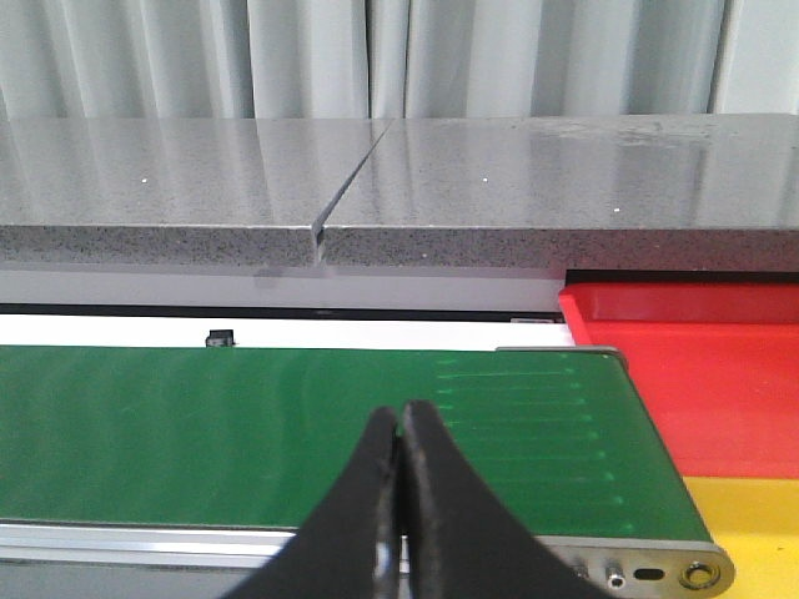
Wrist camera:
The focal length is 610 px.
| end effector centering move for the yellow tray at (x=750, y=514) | right 7.3 inches, down 6.3 inches |
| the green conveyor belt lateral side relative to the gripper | left |
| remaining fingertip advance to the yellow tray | 6.7 inches |
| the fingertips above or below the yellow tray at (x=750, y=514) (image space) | above |
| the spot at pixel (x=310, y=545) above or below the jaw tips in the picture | below |
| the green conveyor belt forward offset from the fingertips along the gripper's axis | 6.7 inches |
